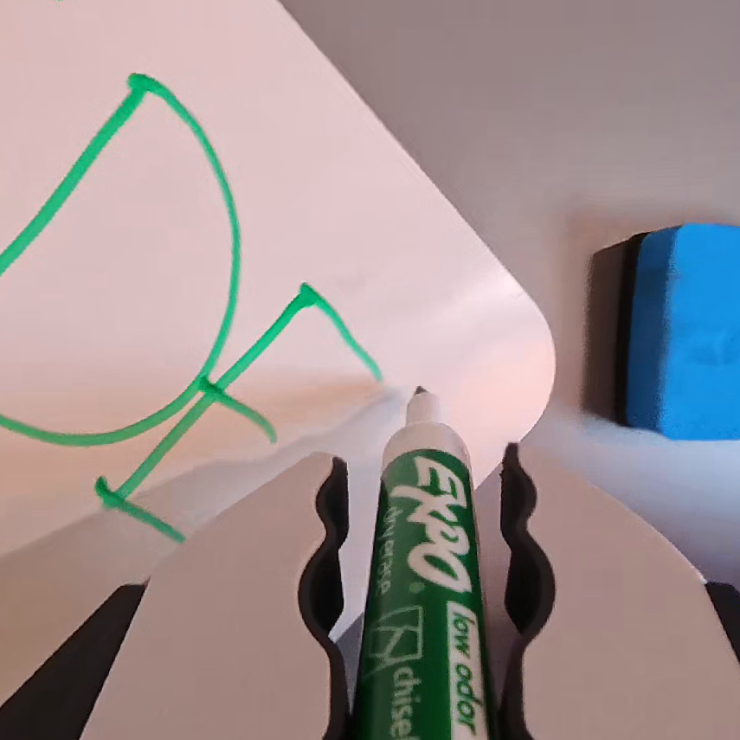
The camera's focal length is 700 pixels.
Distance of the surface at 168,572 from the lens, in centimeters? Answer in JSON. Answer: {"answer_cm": 9.4}
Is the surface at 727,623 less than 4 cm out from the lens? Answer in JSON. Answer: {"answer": false}
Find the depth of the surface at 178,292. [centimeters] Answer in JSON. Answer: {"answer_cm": 15.8}
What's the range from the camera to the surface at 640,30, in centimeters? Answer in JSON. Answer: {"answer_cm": 18.0}
